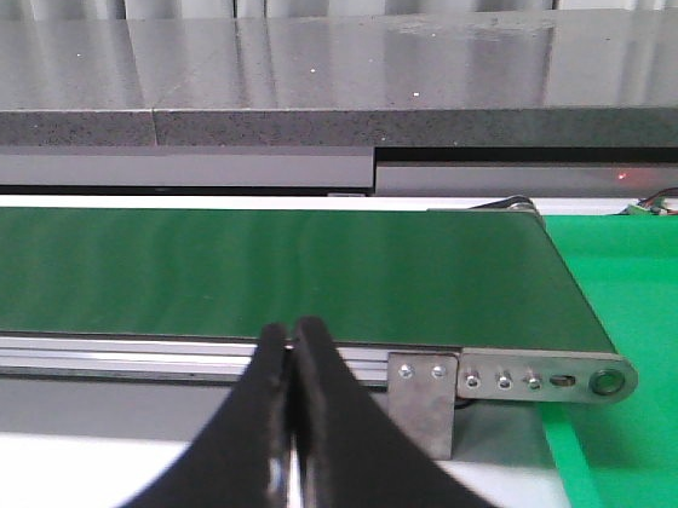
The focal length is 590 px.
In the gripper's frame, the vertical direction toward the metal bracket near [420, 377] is down.
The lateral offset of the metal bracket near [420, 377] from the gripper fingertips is 6.3 centimeters to the right.
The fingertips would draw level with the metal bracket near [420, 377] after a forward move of 14.3 centimeters.
